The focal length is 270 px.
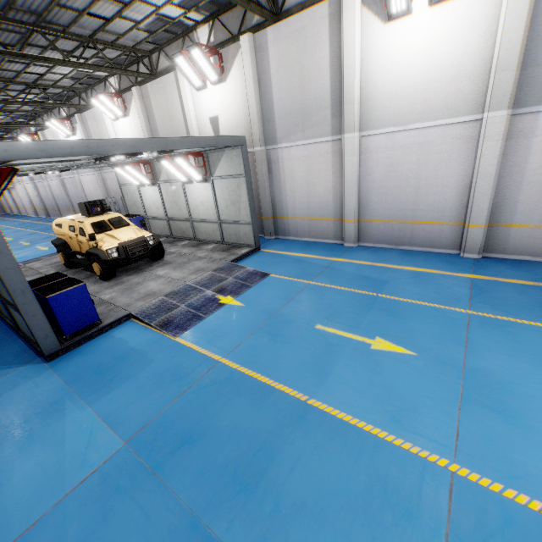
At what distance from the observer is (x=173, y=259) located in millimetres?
11375

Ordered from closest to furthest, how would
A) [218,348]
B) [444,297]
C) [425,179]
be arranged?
[218,348]
[444,297]
[425,179]

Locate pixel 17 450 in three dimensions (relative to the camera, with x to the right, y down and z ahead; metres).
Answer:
(-3.93, 2.78, 4.20)

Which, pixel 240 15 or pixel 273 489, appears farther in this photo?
pixel 240 15

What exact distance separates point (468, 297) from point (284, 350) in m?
4.79

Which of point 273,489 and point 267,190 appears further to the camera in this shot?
point 267,190

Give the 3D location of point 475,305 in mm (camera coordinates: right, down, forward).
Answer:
(4773, 800, 6324)

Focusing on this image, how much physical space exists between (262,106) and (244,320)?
9.08 m

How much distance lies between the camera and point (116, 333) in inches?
275

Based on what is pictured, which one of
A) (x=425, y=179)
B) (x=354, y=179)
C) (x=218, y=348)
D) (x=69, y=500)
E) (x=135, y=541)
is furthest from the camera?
(x=354, y=179)

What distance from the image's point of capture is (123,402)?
483 cm

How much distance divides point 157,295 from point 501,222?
1063 cm

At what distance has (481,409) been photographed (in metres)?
3.95

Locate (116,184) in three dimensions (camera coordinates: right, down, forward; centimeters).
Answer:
(-1149, -645, 2014)

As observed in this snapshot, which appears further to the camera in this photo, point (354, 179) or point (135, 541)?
point (354, 179)

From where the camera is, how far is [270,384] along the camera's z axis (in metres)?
4.82

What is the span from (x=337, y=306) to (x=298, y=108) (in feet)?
25.9

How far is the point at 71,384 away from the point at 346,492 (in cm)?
536

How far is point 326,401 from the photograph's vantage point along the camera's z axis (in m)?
4.37

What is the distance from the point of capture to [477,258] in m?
8.61

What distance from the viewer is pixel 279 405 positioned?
441 centimetres

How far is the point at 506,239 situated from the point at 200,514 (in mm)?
10162

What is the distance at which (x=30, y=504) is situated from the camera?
3465mm
